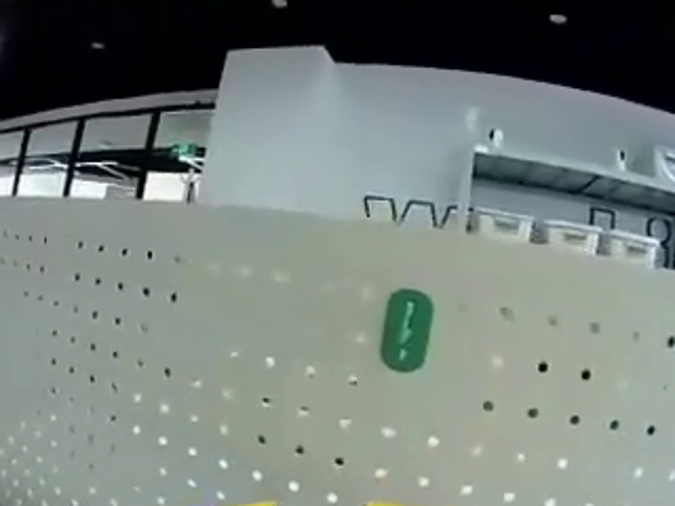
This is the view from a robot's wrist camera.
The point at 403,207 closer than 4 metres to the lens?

yes

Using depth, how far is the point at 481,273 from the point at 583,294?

approximately 0.06 metres

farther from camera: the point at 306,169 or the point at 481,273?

the point at 306,169

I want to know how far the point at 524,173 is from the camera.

approximately 2.28 metres

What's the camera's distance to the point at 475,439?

approximately 0.22 metres

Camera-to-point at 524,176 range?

approximately 2.30 metres

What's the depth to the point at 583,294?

approximately 0.21 metres

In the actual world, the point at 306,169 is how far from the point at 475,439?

approximately 2.65 metres

